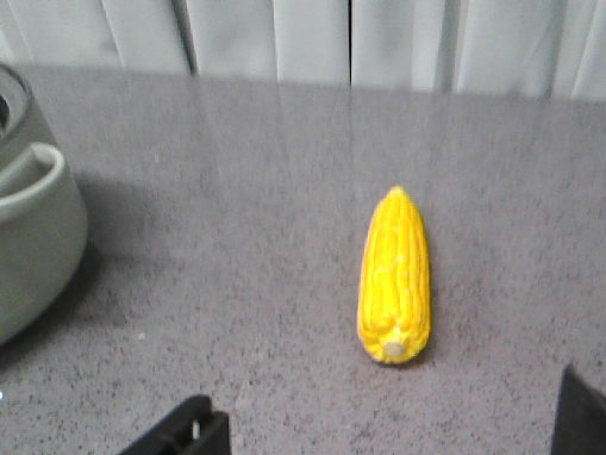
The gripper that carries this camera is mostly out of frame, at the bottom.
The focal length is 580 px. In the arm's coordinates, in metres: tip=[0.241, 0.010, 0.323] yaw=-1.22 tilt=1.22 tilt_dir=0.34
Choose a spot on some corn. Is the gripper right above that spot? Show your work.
Corn: pixel (395, 297)
Going straight down, the gripper lands: below the image
Offset right in the image ≈ 0.007 m
Offset up in the image ≈ 0.209 m
Image right, in the arm's axes = (cos(yaw), sin(yaw)) = (cos(-1.22), sin(-1.22)) = (0.344, -0.939)
Image up, in the arm's axes = (-sin(yaw), cos(yaw)) = (0.939, 0.344)
Move = offset right × image right + offset up × image up = 0.007 × (0.344, -0.939) + 0.209 × (0.939, 0.344) = (0.199, 0.065) m
New position = tip + move = (0.241, 0.010) + (0.199, 0.065) = (0.440, 0.075) m
Length of the move = √(0.199² + 0.065²) = 0.209 m
Lined up (within 0.02 m)? 0.209 ≥ 0.02, so no
